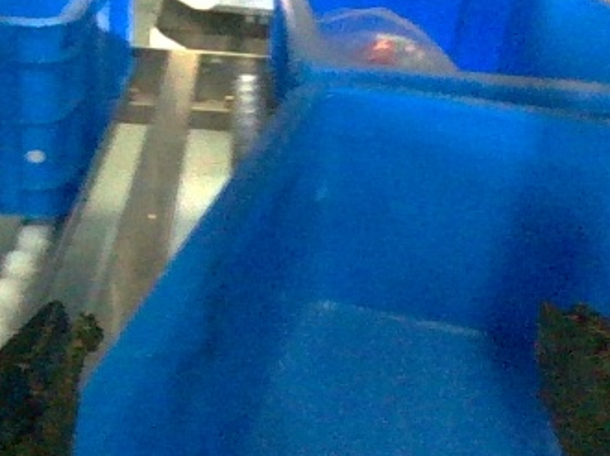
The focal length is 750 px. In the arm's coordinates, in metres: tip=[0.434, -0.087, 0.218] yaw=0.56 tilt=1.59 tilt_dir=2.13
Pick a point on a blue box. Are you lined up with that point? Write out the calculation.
Blue box: pixel (313, 416)
Going straight down, the gripper lands: below the image
Error right in the image ~ 0.051 m
Error up in the image ~ 0.219 m
Image right, in the arm's axes = (cos(yaw), sin(yaw)) = (cos(0.56), sin(0.56)) = (0.847, 0.531)
Image up, in the arm's axes = (-sin(yaw), cos(yaw)) = (-0.531, 0.847)
Move = error right * image right + error up * image up = 0.051 * (0.847, 0.531) + 0.219 * (-0.531, 0.847) = (-0.073, 0.213) m
Target = tip + move = (0.434, -0.087) + (-0.073, 0.213) = (0.361, 0.126) m
Distance to move = sqrt((-0.073)**2 + 0.213**2) = 0.225 m
Lined up (within 0.02 m)? 0.225 >= 0.02, so no
